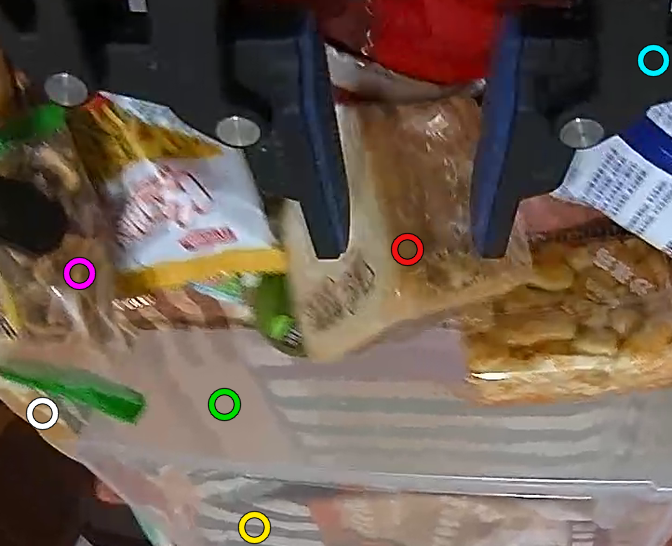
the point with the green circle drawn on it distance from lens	23 centimeters.
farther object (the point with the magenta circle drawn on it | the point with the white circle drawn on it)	The point with the white circle drawn on it.
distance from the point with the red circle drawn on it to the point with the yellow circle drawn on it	37 centimeters.
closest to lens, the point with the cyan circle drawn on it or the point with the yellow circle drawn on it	The point with the cyan circle drawn on it.
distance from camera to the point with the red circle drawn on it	13 centimeters.
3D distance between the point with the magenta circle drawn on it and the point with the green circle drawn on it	9 centimeters.
